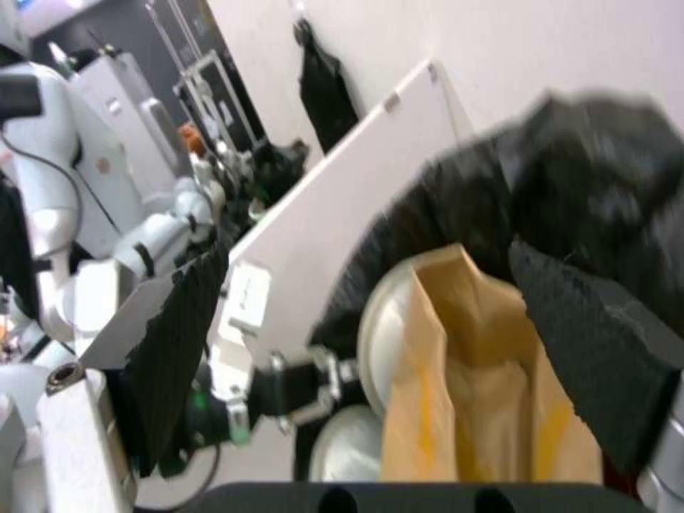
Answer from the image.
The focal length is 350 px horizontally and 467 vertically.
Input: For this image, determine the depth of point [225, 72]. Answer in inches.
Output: 96in
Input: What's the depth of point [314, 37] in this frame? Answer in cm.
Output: 120cm
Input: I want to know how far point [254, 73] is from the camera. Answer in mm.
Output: 1689mm
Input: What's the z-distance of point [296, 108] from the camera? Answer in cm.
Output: 153cm
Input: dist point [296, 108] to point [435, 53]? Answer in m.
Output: 0.80m
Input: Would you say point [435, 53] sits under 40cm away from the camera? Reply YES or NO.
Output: NO
